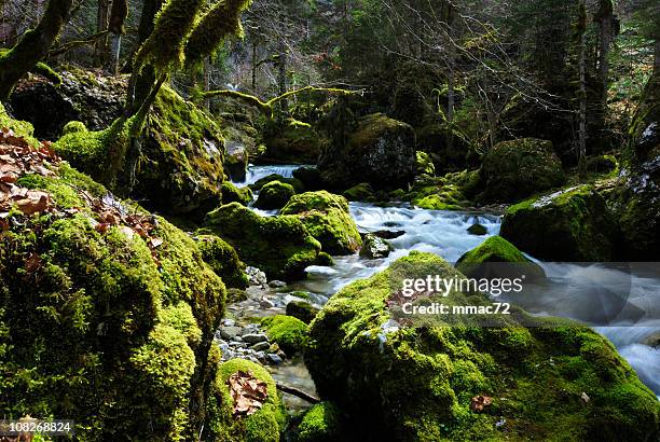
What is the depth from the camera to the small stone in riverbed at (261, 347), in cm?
586.9
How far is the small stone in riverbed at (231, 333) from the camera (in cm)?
623.0
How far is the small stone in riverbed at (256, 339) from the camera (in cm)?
603.1
